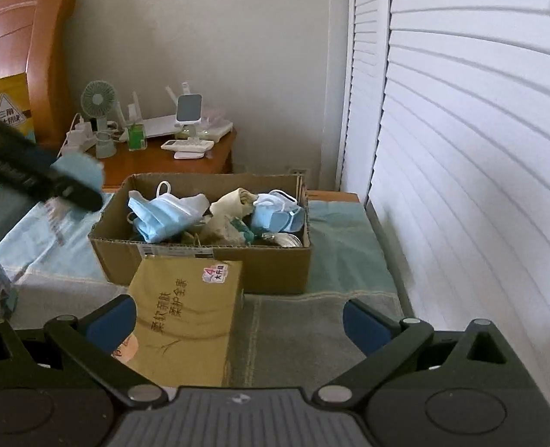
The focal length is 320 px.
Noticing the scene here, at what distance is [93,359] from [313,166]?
103.0 centimetres

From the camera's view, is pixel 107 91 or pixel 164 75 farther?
pixel 164 75

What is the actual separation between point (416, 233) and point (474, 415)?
1.021ft

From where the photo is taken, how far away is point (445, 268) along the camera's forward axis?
0.26 metres

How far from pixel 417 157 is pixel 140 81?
88.4 centimetres

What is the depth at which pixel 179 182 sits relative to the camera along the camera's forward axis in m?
0.40

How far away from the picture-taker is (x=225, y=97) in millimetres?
925

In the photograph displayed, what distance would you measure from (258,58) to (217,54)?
0.398ft

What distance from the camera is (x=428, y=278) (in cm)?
29.3

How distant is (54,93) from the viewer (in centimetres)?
72.9

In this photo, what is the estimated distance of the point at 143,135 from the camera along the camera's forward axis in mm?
789

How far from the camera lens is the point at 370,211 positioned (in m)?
0.51

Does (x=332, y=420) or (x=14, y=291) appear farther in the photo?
(x=14, y=291)

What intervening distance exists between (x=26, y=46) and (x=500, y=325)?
1204 mm

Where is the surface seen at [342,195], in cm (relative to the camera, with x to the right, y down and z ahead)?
(10.6, -4.3, 50.2)

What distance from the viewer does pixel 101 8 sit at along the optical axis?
74.1 centimetres

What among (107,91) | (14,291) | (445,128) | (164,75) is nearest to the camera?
(445,128)

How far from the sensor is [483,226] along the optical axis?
0.21 m

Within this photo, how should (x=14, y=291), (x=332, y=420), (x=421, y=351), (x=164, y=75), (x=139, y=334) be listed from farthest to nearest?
1. (x=164, y=75)
2. (x=14, y=291)
3. (x=139, y=334)
4. (x=421, y=351)
5. (x=332, y=420)

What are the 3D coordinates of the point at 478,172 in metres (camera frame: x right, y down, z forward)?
(0.159, -0.039, 0.211)

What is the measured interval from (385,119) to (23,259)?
559 millimetres

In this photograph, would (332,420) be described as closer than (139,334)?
Yes

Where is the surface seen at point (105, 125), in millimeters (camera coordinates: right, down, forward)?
(-447, -266, 752)
